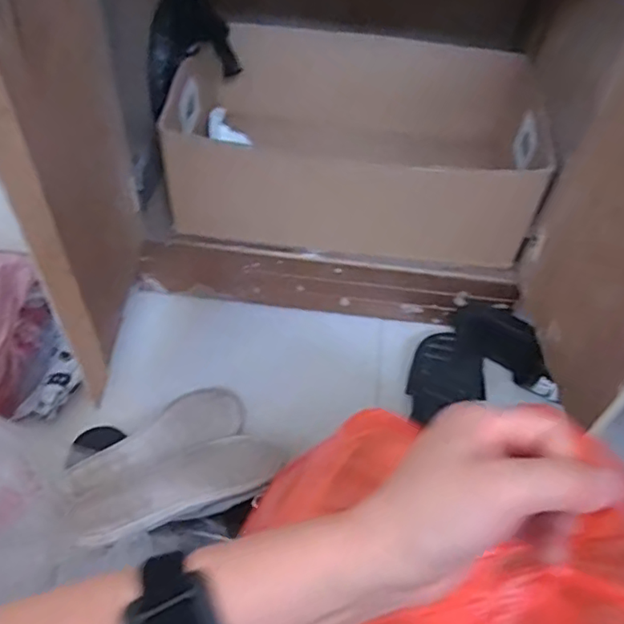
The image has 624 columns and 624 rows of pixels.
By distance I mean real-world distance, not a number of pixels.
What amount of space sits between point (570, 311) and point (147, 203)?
1.999 feet

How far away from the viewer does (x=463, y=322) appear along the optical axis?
3.009ft

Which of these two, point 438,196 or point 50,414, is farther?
point 438,196

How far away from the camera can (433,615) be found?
0.332 metres

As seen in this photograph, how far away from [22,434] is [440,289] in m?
0.596

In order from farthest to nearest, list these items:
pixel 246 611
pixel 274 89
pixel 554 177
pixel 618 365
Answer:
pixel 274 89, pixel 554 177, pixel 618 365, pixel 246 611

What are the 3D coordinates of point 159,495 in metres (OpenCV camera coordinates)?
(-0.170, 0.203, 0.654)

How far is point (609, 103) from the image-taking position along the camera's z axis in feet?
2.021

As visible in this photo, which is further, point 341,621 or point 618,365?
point 618,365

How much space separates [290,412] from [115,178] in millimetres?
414

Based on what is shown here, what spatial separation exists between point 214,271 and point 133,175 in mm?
315

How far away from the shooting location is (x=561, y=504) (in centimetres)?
23.6

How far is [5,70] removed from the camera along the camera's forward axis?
1.431 feet

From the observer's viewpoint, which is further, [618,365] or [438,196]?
[438,196]

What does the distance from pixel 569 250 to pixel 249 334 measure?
48.8 centimetres

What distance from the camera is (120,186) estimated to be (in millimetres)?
736

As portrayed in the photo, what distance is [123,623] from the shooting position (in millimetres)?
234

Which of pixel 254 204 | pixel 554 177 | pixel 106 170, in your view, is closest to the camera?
pixel 106 170

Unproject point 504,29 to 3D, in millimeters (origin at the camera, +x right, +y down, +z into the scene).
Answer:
(330, -483, 1007)

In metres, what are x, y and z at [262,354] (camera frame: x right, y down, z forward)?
(-0.078, 0.068, 0.934)

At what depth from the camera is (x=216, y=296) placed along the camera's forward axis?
97.7 cm

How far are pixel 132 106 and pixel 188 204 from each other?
0.146 meters

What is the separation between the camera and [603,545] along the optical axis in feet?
1.221
